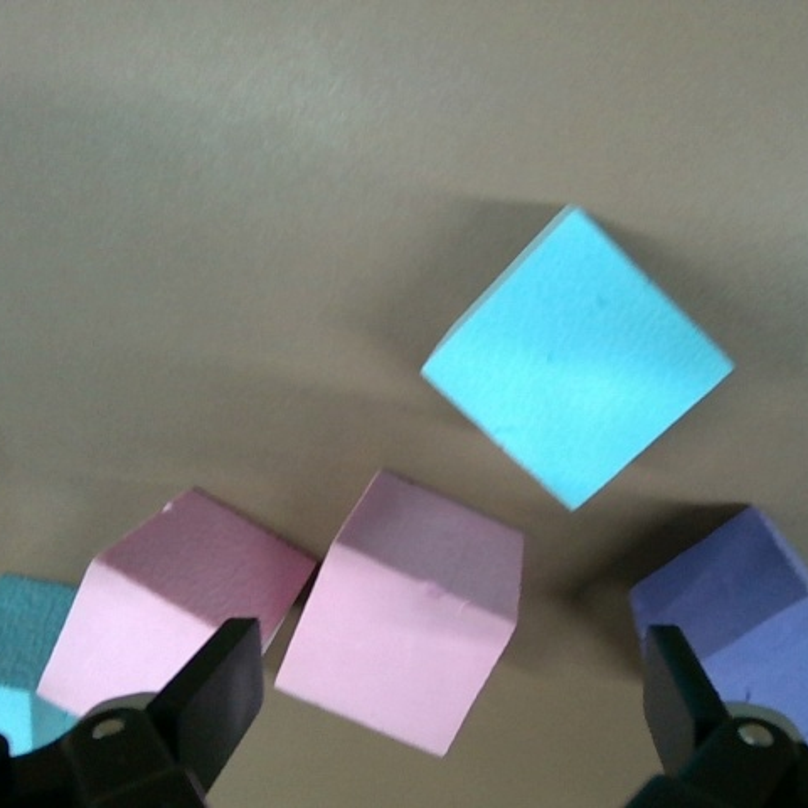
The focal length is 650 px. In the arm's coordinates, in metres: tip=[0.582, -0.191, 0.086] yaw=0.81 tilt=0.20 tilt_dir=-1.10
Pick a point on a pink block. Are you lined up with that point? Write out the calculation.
Pink block: pixel (406, 627)
Spot straight below the gripper: (484, 504)
Offset right in the picture ~ -0.019 m
Offset up in the picture ~ -0.016 m
Picture right, in the arm's axes = (cos(yaw), sin(yaw)) = (cos(0.81), sin(0.81)) = (0.689, 0.724)
Picture up, in the arm's axes = (-sin(yaw), cos(yaw)) = (-0.724, 0.689)
Move = offset right * picture right + offset up * picture up = -0.019 * (0.689, 0.724) + (-0.016) * (-0.724, 0.689) = (-0.002, -0.025) m
New position = tip + move = (0.582, -0.191) + (-0.002, -0.025) = (0.580, -0.216) m
Distance to move = sqrt((-0.002)**2 + (-0.025)**2) = 0.025 m
Lined up (within 0.02 m)? 0.025 >= 0.02, so no
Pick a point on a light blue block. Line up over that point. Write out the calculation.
Light blue block: pixel (574, 362)
Spot straight below the gripper: (484, 504)
Offset right in the picture ~ 0.031 m
Offset up in the picture ~ 0.069 m
Picture right, in the arm's axes = (cos(yaw), sin(yaw)) = (cos(0.81), sin(0.81)) = (0.689, 0.724)
Picture up, in the arm's axes = (-sin(yaw), cos(yaw)) = (-0.724, 0.689)
Move = offset right * picture right + offset up * picture up = 0.031 * (0.689, 0.724) + 0.069 * (-0.724, 0.689) = (-0.029, 0.070) m
New position = tip + move = (0.582, -0.191) + (-0.029, 0.070) = (0.553, -0.121) m
Distance to move = sqrt((-0.029)**2 + 0.070**2) = 0.076 m
Lined up already (within 0.02 m)? 0.076 >= 0.02, so no
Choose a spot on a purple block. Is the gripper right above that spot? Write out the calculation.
Purple block: pixel (771, 638)
Spot straight below the gripper: (484, 504)
Offset right in the picture ~ 0.093 m
Offset up in the picture ~ -0.019 m
Picture right, in the arm's axes = (cos(yaw), sin(yaw)) = (cos(0.81), sin(0.81)) = (0.689, 0.724)
Picture up, in the arm's axes = (-sin(yaw), cos(yaw)) = (-0.724, 0.689)
Move = offset right * picture right + offset up * picture up = 0.093 * (0.689, 0.724) + (-0.019) * (-0.724, 0.689) = (0.078, 0.054) m
New position = tip + move = (0.582, -0.191) + (0.078, 0.054) = (0.660, -0.137) m
Distance to move = sqrt(0.078**2 + 0.054**2) = 0.095 m
Lined up (within 0.02 m)? 0.095 >= 0.02, so no
